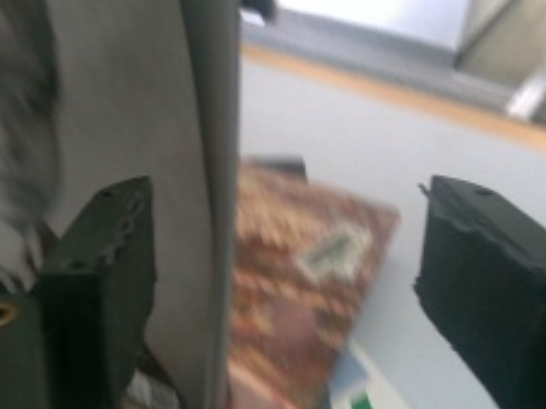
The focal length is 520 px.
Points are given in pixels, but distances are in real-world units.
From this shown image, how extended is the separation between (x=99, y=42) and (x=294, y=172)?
23.5 cm

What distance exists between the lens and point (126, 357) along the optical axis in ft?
0.259

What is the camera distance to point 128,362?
0.263ft

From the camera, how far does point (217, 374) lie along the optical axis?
0.182 meters

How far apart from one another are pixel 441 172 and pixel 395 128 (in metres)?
0.060

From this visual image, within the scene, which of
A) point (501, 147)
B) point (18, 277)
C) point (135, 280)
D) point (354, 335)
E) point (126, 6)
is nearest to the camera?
point (135, 280)

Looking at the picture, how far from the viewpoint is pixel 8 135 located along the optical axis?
0.512 ft

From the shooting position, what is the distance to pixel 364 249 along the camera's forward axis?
0.286m

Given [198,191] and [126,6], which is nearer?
[126,6]

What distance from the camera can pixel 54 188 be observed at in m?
0.161

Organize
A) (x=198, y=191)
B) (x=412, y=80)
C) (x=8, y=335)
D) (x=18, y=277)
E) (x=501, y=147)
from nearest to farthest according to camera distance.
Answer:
(x=8, y=335) → (x=198, y=191) → (x=18, y=277) → (x=501, y=147) → (x=412, y=80)

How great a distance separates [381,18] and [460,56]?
11.83 inches

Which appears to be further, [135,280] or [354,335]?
[354,335]

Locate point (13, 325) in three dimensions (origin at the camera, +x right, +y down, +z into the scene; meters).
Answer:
(-0.032, 0.015, 0.062)

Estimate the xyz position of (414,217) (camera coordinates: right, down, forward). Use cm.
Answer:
(9.3, 0.8, 35.0)

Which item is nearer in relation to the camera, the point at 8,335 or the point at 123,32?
the point at 8,335

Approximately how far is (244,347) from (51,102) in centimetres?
14.7

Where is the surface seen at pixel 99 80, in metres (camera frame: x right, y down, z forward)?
(-0.042, -0.030, 0.125)

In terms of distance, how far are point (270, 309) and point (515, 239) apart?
190mm

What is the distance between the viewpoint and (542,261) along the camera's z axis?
0.233 feet

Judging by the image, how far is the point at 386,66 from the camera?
1809 mm

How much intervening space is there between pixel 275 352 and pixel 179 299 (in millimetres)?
92

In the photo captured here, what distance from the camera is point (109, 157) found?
0.460 ft
